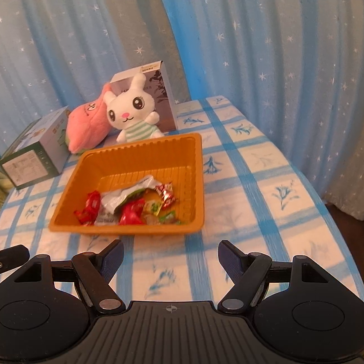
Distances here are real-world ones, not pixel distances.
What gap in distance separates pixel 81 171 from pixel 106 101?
0.626 feet

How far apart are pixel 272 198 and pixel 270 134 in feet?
1.653

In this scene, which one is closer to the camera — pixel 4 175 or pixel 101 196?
pixel 101 196

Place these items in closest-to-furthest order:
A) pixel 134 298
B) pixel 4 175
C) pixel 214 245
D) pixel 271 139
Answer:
pixel 134 298 → pixel 214 245 → pixel 271 139 → pixel 4 175

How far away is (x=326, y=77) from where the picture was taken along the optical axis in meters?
0.566

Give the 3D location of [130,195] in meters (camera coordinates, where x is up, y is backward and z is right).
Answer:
(-0.025, -0.365, -0.092)

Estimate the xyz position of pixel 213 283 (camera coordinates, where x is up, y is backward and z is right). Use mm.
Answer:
(-140, -263, 45)

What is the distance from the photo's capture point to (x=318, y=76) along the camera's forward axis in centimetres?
57.4

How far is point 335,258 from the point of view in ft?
0.776

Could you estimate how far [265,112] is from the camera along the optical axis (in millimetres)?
703

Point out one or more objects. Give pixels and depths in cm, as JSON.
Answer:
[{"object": "snacks", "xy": [132, 204], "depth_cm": 36.0}]

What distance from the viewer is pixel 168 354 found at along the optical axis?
36mm

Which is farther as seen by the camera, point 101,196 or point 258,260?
point 101,196

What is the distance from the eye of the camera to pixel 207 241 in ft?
1.028

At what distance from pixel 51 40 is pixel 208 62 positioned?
0.613 m

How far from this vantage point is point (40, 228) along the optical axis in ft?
1.304

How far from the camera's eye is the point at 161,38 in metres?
0.547

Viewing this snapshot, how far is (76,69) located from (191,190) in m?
0.667
